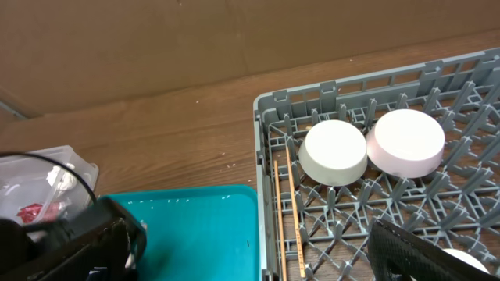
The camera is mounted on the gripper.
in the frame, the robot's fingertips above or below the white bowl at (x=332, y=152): below
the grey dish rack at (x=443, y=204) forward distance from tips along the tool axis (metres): 0.250
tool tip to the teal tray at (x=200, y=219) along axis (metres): 0.322
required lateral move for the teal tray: left
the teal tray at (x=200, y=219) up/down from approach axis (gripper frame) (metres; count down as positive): 0.286
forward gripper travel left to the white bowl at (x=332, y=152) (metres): 0.294
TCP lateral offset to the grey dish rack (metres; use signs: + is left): -0.309
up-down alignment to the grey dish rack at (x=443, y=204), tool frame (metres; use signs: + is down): 0.188
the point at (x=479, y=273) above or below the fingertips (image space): below
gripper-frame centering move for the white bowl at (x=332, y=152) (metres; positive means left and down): [-0.135, 0.119]
